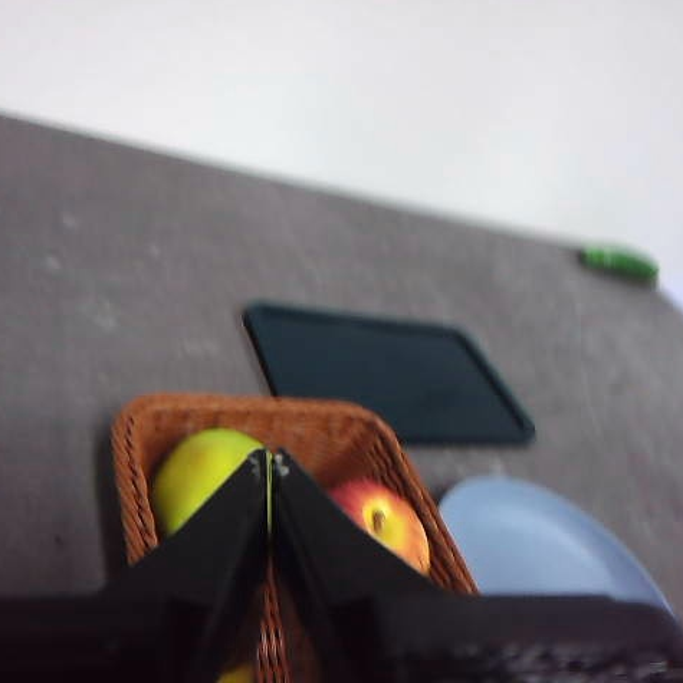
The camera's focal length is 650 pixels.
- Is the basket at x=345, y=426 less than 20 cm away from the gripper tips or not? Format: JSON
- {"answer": false}
